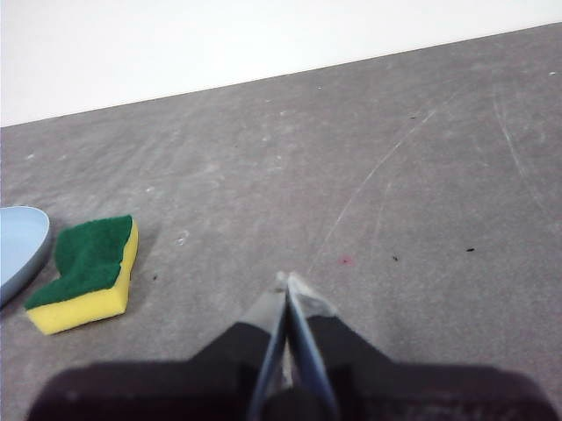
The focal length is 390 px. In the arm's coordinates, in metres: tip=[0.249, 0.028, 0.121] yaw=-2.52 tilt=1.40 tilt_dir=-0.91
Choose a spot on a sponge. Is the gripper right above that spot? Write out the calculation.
Sponge: at (97, 250)
Going straight down, the gripper lands: below the image
Gap right in the image ≈ -0.173 m
Gap up in the image ≈ 0.159 m
Image right, in the arm's axes = (cos(yaw), sin(yaw)) = (cos(-2.52), sin(-2.52)) = (-0.813, -0.582)
Image up, in the arm's axes = (-sin(yaw), cos(yaw)) = (0.582, -0.813)
Move = gap right × image right + gap up × image up = -0.173 × (-0.813, -0.582) + 0.159 × (0.582, -0.813) = (0.233, -0.029) m
Goal = tip + move = (0.249, 0.028) + (0.233, -0.029) = (0.482, -0.001) m
Distance to move = √(0.233² + (-0.029)²) = 0.235 m
Lined up (within 0.02 m)? 0.235 ≥ 0.02, so no
